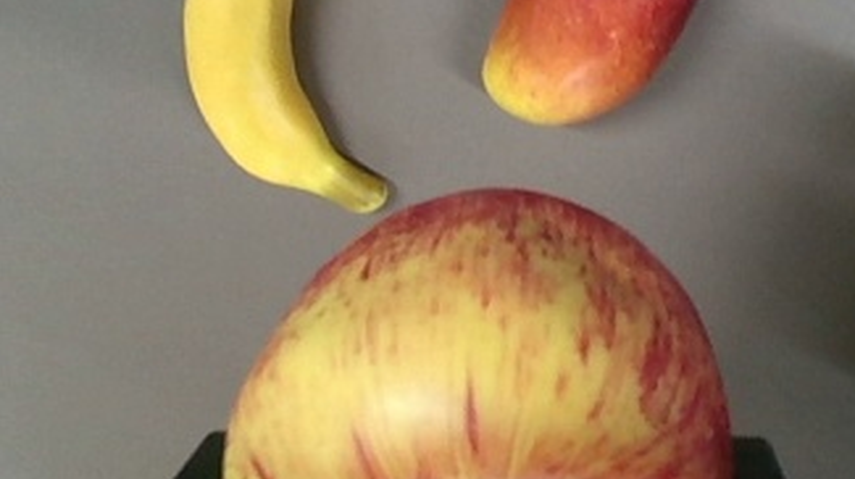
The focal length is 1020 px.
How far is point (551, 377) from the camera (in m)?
0.120
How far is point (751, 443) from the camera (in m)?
0.153
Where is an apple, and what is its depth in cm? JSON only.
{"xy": [480, 469], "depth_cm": 11.8}
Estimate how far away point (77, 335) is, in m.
0.461
